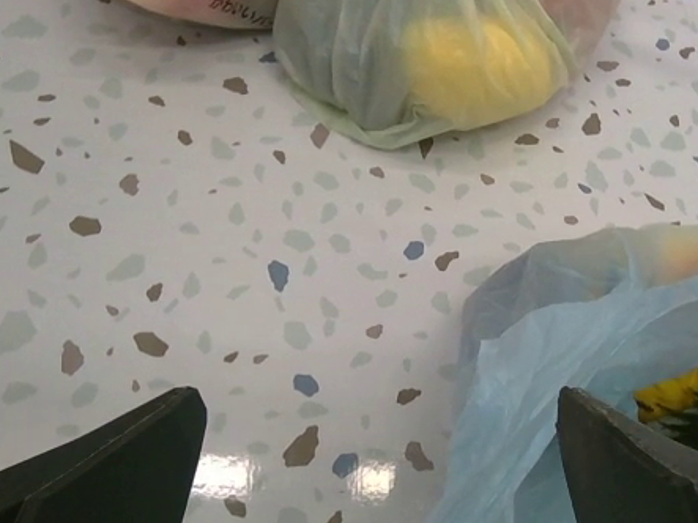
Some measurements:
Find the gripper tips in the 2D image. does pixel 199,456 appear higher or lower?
Pixel 199,456 is lower in the 2D image.
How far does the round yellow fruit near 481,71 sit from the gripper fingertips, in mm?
281mm from the fingertips.
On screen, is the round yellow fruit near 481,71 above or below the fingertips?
In the image, the round yellow fruit near 481,71 is above the fingertips.
